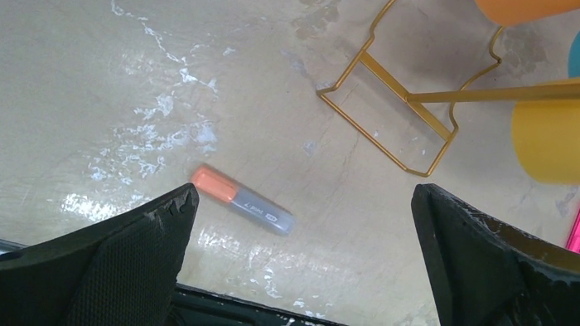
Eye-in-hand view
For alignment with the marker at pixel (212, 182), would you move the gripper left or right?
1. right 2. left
2

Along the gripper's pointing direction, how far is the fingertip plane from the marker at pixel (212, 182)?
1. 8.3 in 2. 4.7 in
2

